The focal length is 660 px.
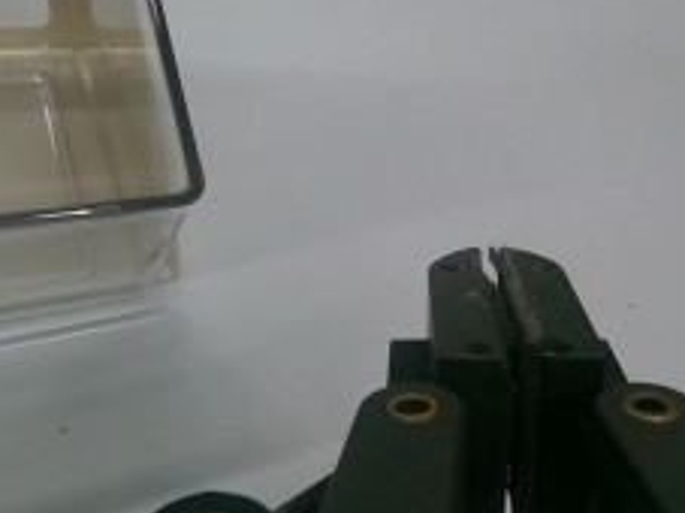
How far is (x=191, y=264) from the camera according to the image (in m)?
0.211

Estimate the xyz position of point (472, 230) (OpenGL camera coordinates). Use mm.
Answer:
(49, 10, -243)

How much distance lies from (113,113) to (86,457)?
0.131 meters

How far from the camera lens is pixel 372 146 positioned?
270mm

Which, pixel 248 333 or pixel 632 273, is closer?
pixel 248 333

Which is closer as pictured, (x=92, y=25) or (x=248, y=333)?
(x=248, y=333)

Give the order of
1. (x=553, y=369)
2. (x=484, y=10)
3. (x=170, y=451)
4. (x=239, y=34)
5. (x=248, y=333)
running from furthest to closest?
(x=484, y=10)
(x=239, y=34)
(x=248, y=333)
(x=170, y=451)
(x=553, y=369)

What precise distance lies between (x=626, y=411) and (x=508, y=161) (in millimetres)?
222

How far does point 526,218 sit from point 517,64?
0.123 metres

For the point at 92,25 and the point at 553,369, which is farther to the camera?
the point at 92,25

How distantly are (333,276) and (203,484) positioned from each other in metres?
0.080

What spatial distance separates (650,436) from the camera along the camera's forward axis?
0.064 meters

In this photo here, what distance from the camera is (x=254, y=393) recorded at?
181 mm

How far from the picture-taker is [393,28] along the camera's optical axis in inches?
13.54

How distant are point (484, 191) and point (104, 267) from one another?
0.469 feet

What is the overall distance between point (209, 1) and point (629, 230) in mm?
225

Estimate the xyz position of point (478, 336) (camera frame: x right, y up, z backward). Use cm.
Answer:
(1.8, -1.0, -8.3)

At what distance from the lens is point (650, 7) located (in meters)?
0.430

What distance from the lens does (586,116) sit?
316mm

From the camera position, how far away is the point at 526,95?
1.050 ft

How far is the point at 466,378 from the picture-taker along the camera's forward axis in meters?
0.079

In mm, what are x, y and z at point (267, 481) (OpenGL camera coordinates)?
(-18, -56, -164)

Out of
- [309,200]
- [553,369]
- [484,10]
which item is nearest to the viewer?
[553,369]
